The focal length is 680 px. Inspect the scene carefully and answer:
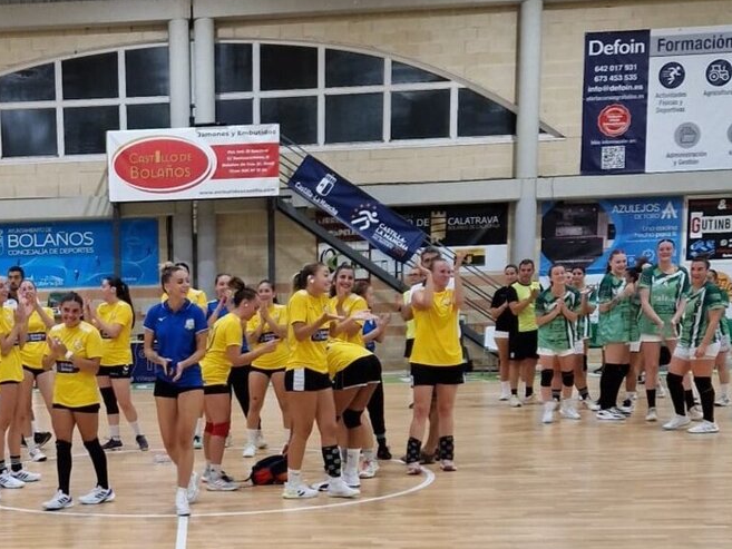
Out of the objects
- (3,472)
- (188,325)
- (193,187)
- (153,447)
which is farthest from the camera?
(193,187)

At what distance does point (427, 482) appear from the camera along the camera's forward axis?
5.47m

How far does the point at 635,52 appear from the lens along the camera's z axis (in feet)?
41.3

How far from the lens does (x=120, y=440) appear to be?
265 inches

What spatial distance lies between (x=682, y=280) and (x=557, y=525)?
4.14 meters

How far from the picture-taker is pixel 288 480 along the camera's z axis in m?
5.09

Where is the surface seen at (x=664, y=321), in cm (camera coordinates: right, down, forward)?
(320, 52, 770)

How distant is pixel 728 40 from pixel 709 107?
1149mm

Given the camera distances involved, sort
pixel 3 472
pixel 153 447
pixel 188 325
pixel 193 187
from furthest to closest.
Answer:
pixel 193 187 > pixel 153 447 > pixel 3 472 > pixel 188 325

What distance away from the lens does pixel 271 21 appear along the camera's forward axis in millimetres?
12389

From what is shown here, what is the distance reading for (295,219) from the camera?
39.8 ft

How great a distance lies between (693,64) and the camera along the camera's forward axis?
12.6m

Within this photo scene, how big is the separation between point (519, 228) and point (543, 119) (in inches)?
78.7

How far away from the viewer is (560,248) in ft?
42.0

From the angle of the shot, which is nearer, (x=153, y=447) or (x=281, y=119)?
(x=153, y=447)

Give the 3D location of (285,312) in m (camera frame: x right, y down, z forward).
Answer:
(-0.67, 0.32, 5.63)

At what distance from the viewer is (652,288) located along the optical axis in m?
7.79

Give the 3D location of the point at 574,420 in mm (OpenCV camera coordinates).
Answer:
(2357, 1675, 7964)

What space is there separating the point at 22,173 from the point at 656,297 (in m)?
10.7

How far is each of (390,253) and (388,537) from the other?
7707 mm

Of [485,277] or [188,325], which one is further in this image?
[485,277]

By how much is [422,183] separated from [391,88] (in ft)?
5.95

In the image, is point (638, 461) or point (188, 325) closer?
point (188, 325)
